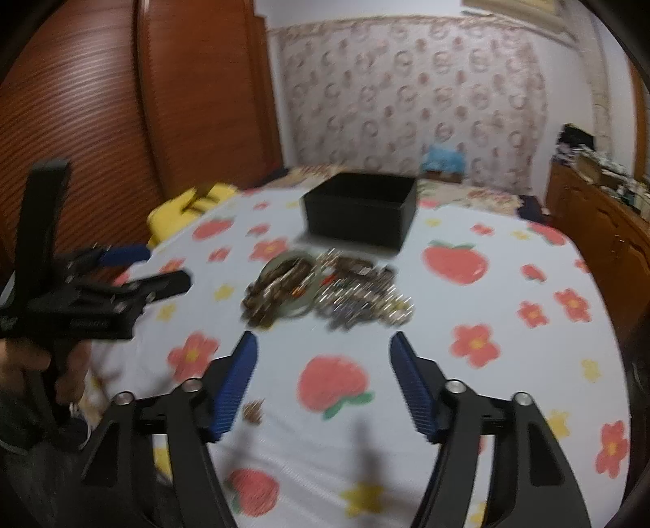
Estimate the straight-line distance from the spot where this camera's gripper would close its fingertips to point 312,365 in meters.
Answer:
0.059

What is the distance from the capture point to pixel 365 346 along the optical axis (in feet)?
0.612

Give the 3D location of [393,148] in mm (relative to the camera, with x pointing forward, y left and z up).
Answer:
(1892, -593, 1080)

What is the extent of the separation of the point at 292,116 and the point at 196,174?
5.165 feet

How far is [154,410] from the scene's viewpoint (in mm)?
61

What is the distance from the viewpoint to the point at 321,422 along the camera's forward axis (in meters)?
0.142

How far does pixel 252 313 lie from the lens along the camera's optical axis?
214mm

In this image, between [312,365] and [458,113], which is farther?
[458,113]

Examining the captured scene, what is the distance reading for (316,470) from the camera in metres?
0.115

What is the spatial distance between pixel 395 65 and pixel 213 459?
2.311 meters

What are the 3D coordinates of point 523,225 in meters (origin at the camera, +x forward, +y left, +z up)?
(0.306, -0.326, 0.080)

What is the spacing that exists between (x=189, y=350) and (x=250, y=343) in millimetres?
135

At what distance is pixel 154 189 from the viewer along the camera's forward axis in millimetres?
789

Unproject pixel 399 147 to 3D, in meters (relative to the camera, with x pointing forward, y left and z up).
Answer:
(1.866, -0.642, 1.080)

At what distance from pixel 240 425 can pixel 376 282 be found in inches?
6.20

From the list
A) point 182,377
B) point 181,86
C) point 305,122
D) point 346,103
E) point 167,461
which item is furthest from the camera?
point 305,122

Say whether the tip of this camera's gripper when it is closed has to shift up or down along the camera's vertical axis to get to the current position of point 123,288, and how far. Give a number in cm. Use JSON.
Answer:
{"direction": "up", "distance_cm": 2.8}

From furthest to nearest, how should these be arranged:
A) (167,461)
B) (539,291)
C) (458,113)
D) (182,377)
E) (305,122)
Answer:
(305,122) → (458,113) → (539,291) → (182,377) → (167,461)

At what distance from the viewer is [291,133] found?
7.089ft

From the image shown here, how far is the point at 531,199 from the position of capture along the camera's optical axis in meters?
1.017

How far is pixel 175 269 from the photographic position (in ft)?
1.022

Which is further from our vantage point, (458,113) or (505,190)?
(505,190)

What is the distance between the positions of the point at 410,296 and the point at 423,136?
204.2 cm

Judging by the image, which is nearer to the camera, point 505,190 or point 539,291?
point 539,291

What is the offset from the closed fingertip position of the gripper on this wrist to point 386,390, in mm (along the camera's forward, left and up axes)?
(25, -42, -43)

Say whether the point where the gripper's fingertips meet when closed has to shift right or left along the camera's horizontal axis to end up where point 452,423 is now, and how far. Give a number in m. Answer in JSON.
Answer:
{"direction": "right", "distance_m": 0.037}

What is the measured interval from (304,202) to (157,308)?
22.3 centimetres
